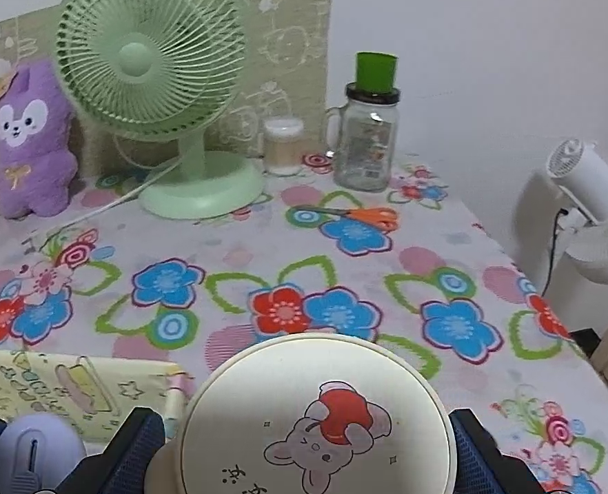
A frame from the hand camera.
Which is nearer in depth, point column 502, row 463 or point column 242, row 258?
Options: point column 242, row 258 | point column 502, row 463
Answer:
point column 502, row 463
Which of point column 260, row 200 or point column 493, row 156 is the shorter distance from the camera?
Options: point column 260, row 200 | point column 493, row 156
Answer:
point column 260, row 200
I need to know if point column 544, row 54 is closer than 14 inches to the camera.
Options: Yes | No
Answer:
No
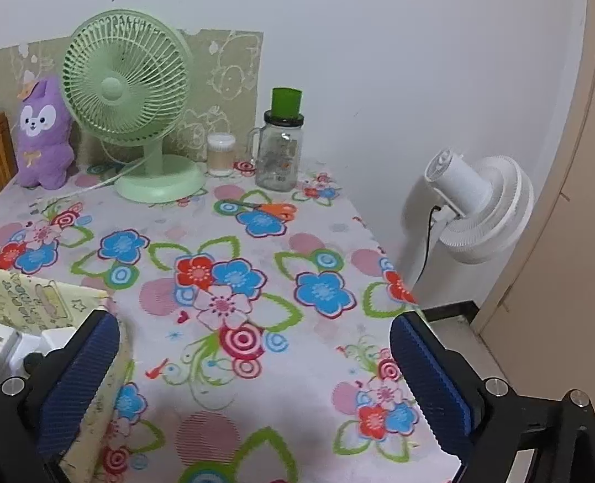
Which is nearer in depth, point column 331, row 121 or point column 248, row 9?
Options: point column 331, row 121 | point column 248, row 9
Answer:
point column 248, row 9
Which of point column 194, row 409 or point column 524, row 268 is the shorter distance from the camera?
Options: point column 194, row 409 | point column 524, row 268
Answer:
point column 194, row 409
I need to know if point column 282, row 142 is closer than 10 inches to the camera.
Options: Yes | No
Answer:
No
